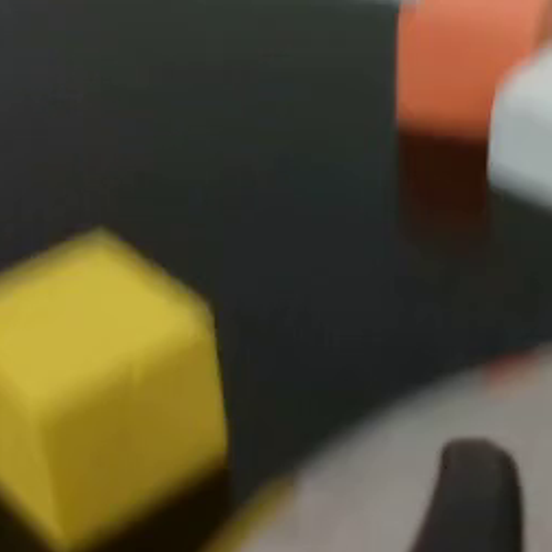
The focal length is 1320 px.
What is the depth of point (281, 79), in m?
0.389
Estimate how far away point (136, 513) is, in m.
0.236
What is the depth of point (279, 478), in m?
0.246
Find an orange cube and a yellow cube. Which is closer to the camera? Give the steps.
Orange cube: pixel (478, 20), depth ≈ 34.5 cm
Yellow cube: pixel (79, 362), depth ≈ 21.9 cm
Compare the depths: 21.9 < 34.5
Closer: yellow cube
